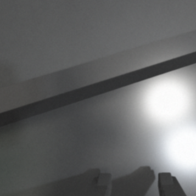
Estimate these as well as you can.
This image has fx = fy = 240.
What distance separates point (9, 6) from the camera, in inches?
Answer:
5 in
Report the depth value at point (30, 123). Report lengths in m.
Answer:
0.11 m
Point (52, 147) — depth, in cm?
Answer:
11 cm
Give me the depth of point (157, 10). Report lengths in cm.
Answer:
12 cm
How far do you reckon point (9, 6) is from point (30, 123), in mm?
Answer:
58 mm
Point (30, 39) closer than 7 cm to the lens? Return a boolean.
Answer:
False
